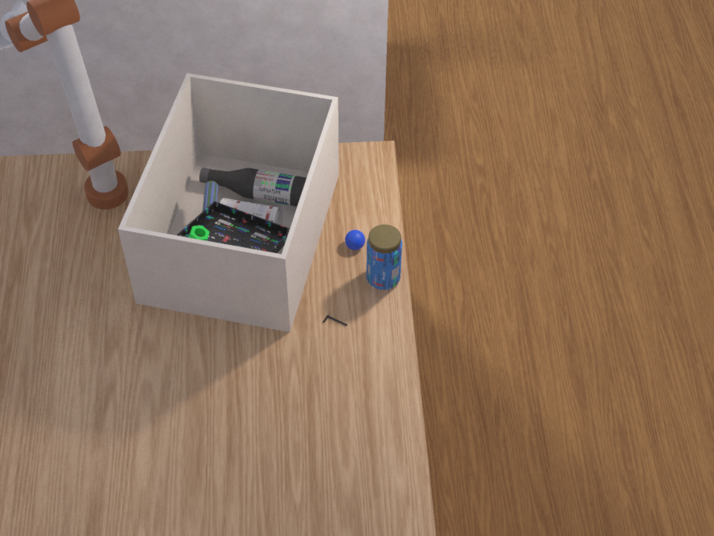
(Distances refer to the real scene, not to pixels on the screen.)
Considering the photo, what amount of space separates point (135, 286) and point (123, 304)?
0.064m

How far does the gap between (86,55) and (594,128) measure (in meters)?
1.709

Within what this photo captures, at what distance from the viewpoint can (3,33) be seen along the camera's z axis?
7.821 feet

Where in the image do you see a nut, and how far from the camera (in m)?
(199, 231), 2.190 m

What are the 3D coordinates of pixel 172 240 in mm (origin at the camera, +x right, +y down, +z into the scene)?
(-318, -47, 2083)

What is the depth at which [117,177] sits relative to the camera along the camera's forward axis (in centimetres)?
241.2

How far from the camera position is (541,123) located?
3.782 m

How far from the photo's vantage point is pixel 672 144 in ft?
12.243

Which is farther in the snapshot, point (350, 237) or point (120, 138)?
point (120, 138)

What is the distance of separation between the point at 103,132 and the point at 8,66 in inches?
23.22

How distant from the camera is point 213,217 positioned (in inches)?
90.17

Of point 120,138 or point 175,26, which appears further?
point 120,138

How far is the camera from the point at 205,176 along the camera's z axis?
240.4 centimetres

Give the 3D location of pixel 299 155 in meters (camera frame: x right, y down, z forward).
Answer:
(-0.117, -0.226, 2.434)

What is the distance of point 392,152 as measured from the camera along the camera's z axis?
8.221 feet

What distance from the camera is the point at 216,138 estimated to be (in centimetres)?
244.9

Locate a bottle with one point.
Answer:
(258, 184)

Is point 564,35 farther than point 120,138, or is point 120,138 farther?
point 564,35

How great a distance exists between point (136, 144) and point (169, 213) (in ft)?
2.228
